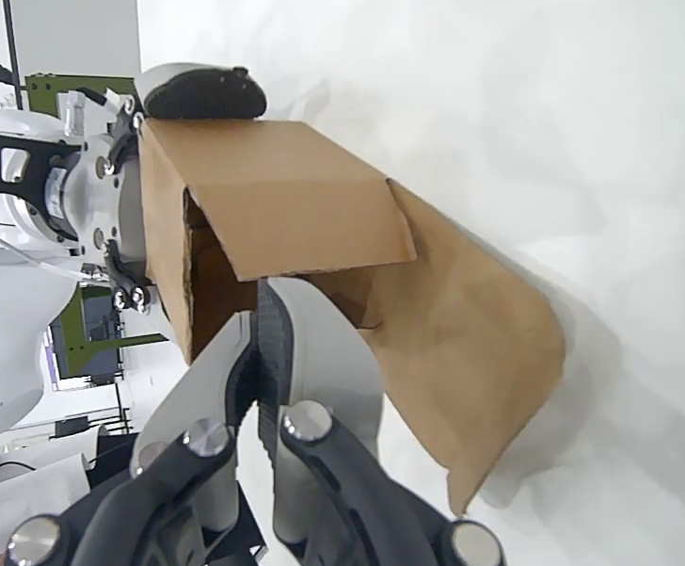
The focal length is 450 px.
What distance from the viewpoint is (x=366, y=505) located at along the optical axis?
0.232 feet

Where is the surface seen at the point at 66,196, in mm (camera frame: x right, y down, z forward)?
(-155, -51, 231)

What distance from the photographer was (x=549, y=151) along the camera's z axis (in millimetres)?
119

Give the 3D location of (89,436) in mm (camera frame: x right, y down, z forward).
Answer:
(-520, 312, 838)

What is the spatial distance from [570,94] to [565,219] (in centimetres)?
2.9

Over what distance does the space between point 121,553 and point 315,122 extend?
0.199m

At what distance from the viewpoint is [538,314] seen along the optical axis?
122 millimetres

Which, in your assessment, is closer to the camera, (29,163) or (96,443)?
(29,163)

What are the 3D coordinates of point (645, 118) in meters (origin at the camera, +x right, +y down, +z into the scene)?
(0.062, -0.034, 0.099)

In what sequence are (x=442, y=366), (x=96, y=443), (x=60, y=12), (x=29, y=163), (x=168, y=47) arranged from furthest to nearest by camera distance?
(x=60, y=12), (x=96, y=443), (x=168, y=47), (x=29, y=163), (x=442, y=366)

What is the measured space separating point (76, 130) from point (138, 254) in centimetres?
11.1

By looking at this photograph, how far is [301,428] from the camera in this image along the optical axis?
0.083 m

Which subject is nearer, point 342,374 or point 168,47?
point 342,374

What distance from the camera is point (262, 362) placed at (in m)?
0.114

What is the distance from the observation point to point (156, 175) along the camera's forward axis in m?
0.171

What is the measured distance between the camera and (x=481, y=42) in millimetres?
132

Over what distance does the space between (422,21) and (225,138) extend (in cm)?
8.4

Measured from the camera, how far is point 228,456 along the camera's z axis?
0.078 metres

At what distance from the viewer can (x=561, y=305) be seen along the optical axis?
0.399ft

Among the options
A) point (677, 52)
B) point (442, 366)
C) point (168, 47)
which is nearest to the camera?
point (677, 52)

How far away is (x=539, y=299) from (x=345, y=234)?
0.204ft

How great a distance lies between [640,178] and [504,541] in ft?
0.381

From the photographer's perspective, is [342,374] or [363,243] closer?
[342,374]
